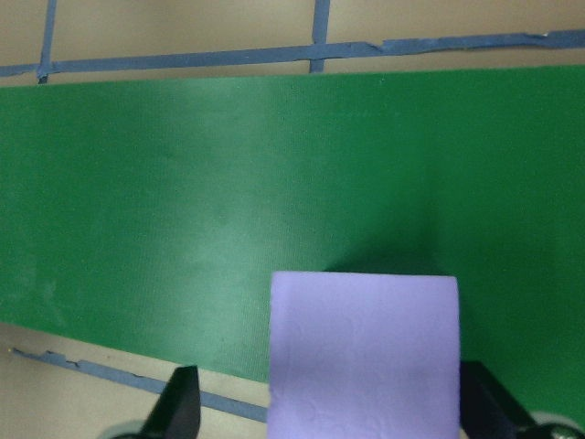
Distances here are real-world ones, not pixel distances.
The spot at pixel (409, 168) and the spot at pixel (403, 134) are 1.5 cm apart.
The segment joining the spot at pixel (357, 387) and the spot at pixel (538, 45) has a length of 20.8 cm.
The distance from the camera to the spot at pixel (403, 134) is 18.7 cm.
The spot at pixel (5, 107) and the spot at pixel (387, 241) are 25.9 cm apart.
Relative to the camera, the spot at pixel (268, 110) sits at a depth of 20.9 cm.
